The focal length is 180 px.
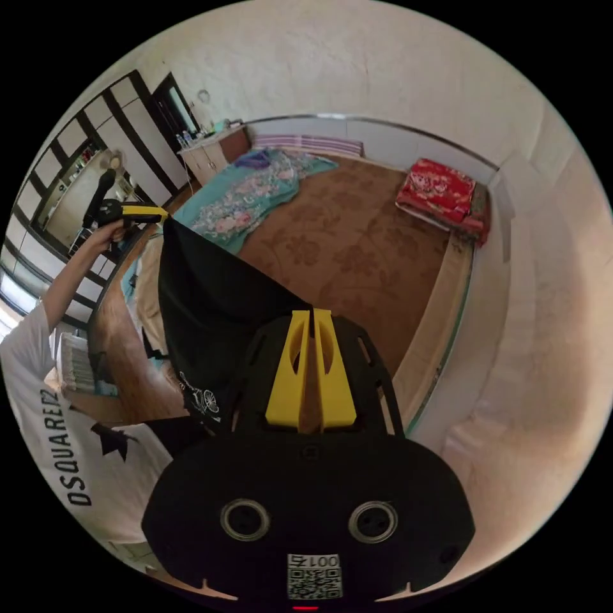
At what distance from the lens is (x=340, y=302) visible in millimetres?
1193

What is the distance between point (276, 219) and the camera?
5.172 feet

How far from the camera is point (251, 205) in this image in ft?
5.672

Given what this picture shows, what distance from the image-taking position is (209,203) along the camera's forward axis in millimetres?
1957

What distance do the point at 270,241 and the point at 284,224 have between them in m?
0.221

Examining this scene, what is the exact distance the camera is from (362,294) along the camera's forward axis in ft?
3.882

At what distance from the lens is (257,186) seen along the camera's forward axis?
185.3 cm

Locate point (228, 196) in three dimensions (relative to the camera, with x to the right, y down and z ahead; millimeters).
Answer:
(-1020, -1484, 1898)

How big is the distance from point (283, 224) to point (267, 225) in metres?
0.163

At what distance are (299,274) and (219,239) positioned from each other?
1030mm

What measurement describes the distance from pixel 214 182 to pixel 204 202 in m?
0.544

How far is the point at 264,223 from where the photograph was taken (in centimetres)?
159.6

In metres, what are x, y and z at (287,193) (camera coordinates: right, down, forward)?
(-0.232, -1.296, 1.695)

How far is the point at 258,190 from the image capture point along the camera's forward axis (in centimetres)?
180.8

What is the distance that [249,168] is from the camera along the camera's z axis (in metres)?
2.097

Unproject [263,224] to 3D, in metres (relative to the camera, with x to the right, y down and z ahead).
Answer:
(-0.440, -0.859, 1.591)
